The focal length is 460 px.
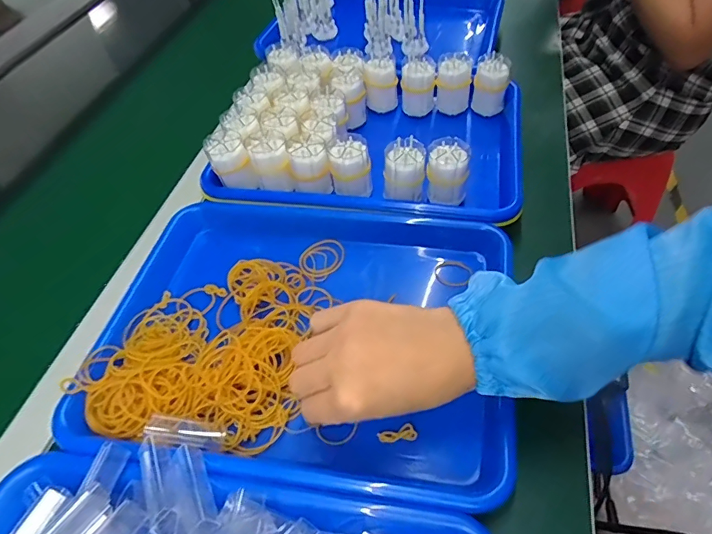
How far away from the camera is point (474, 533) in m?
0.280

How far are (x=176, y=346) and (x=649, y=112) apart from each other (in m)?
0.856

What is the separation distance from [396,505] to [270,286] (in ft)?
0.678

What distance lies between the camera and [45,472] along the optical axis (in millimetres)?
334

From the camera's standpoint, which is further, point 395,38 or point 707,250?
point 395,38

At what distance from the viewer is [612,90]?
79.9 centimetres

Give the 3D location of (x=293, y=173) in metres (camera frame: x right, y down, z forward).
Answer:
(-0.061, -0.093, 0.465)

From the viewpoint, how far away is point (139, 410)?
0.352 metres

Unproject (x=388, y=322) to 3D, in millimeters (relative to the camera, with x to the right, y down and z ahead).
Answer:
(22, 36, 301)

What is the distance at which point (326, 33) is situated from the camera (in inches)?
26.93

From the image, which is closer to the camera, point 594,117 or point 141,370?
point 141,370

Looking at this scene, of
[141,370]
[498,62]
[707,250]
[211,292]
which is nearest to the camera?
[707,250]

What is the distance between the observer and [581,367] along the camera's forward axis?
272 millimetres

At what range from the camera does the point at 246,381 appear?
0.366m

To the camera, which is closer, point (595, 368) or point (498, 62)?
point (595, 368)

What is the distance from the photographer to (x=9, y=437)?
15.00 inches

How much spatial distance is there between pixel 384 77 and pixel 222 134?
20.0 cm

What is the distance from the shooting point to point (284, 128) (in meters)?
0.482

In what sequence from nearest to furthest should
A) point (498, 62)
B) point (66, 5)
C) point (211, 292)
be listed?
point (211, 292) → point (498, 62) → point (66, 5)

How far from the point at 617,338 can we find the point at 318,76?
1.398 ft

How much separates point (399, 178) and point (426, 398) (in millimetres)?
222

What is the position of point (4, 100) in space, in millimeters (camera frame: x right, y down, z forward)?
(-1613, -768, 2272)

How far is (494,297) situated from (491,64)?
35.7cm
